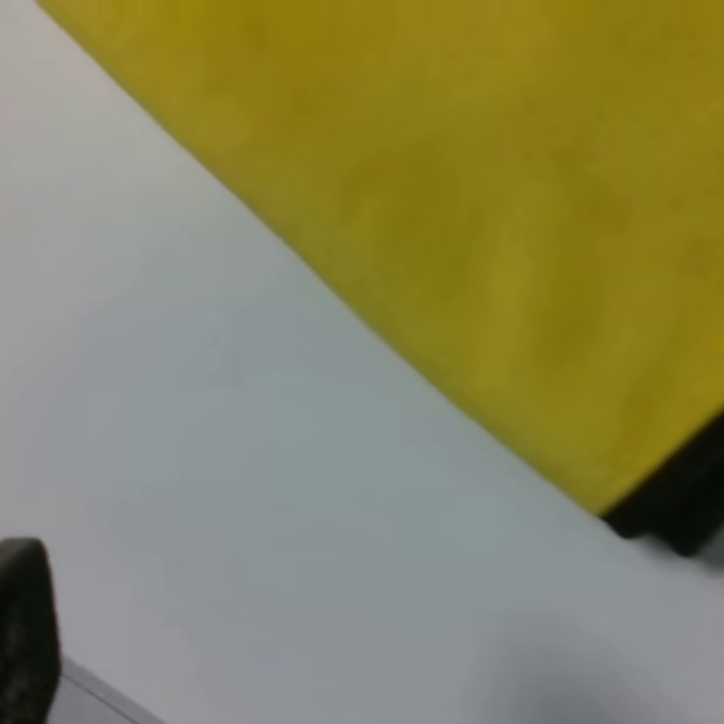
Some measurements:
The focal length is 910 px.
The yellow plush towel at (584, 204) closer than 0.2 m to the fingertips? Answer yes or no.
Yes.

